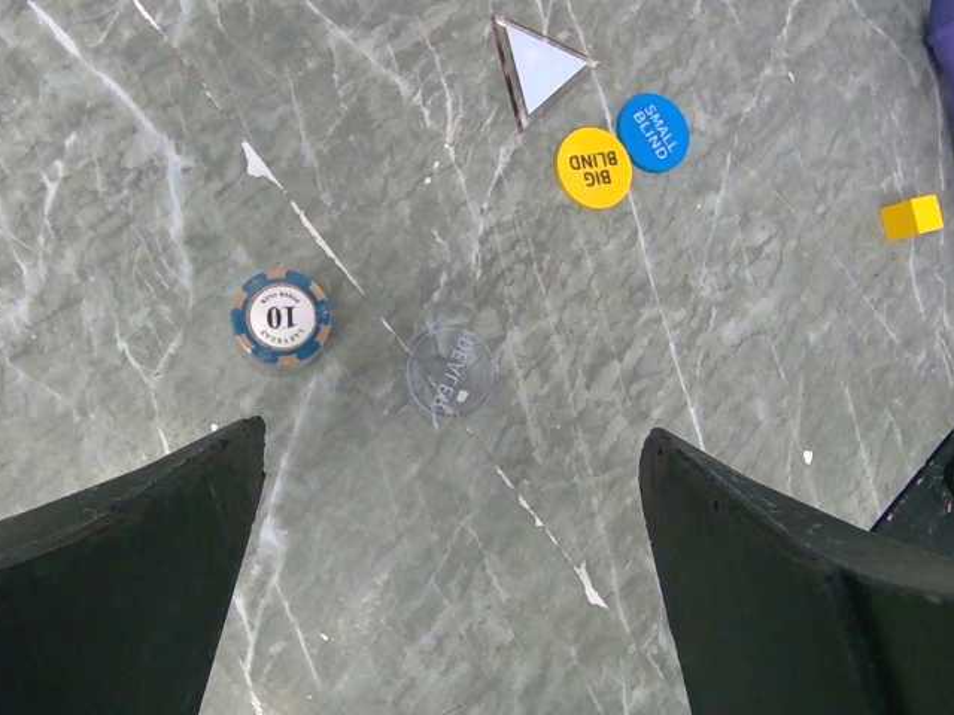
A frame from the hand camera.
**In order to align with the yellow disc @ [595, 164], should the arm translate left or right?**
right

**Does the silver triangle lie on the left-hand or right-hand side of the gripper?**
right

**How far sideways must you move the gripper to be aligned with the blue disc @ [652, 130]?**
right 11.3 cm

**What's the approach distance from the fingertips to the yellow disc @ [595, 164]?**
around 25.7 cm

